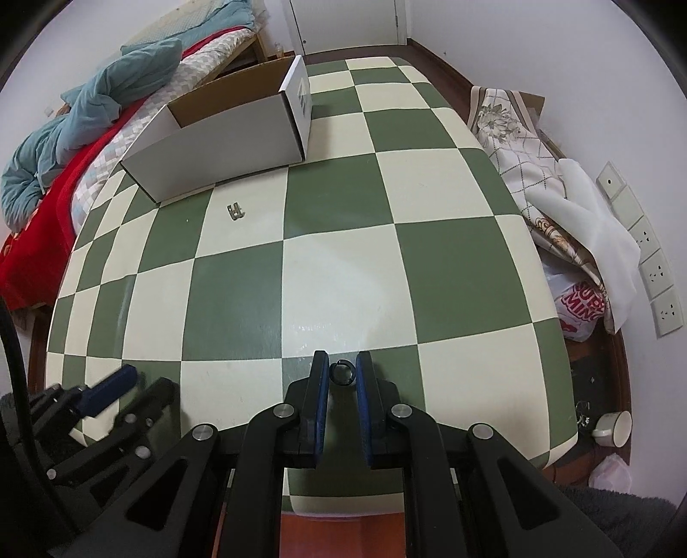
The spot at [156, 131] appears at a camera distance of 20.8 centimeters.
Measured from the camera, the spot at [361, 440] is 12.2 centimeters away.
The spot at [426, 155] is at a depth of 19.6 centimeters.
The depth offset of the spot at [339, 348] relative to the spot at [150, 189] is -6.4 centimeters.
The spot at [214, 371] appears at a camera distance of 14.8 centimeters.
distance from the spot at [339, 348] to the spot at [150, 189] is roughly 25.0 centimeters
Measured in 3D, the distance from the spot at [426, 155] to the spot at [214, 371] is 23.0 centimeters.
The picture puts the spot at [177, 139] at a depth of 16.5 centimeters.
